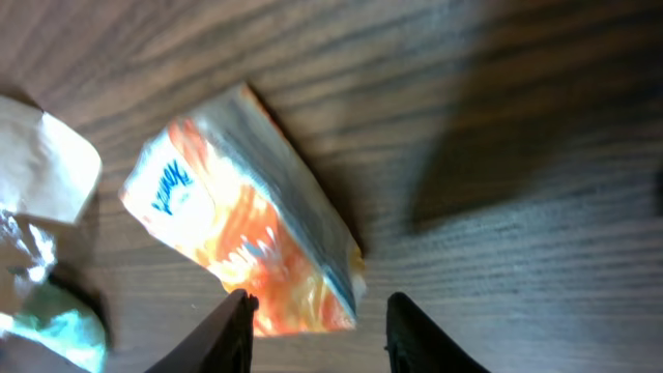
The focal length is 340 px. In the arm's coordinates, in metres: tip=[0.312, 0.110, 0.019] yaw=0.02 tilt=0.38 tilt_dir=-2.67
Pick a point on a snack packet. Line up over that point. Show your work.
Snack packet: at (222, 195)
Where the gripper would land: (328, 308)
Gap right in the image ≈ -0.029 m
Gap up in the image ≈ 0.032 m
Image right, in the arm's axes = (cos(yaw), sin(yaw)) = (cos(0.02), sin(0.02)) = (1.000, 0.020)
Image up, in the arm's axes = (-sin(yaw), cos(yaw)) = (-0.020, 1.000)
Move = gap right * image right + gap up * image up = -0.029 * (1.000, 0.020) + 0.032 * (-0.020, 1.000) = (-0.030, 0.031) m
Goal = tip + move = (0.312, 0.110) + (-0.030, 0.031) = (0.282, 0.141) m
Distance to move = sqrt((-0.030)^2 + 0.031^2) = 0.043 m
Lined up already (within 0.02 m)? 0.043 >= 0.02, so no
